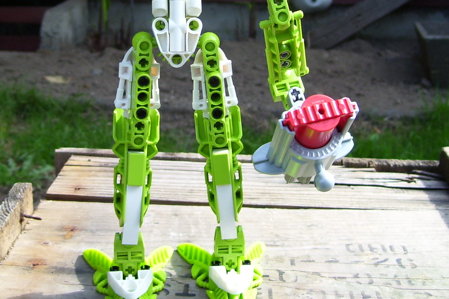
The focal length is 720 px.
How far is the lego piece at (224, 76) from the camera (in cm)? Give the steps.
Edges: (199, 49), (199, 110)
Physical size ≈ 3.1 cm
Size in the image = 110 − 49 = 61 px
Distance = focal length × physical size ÷ size in the image = 720 × 3.1 ÷ 61 = 36.6 cm
